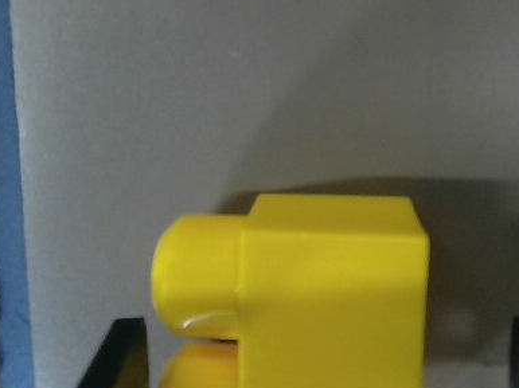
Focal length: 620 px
The arm's lateral step to align the jaws with the yellow block at (313, 278) is 7 mm to the left.
The gripper's vertical error to the yellow block at (313, 278), expressed in its own frame, is 28 mm up.
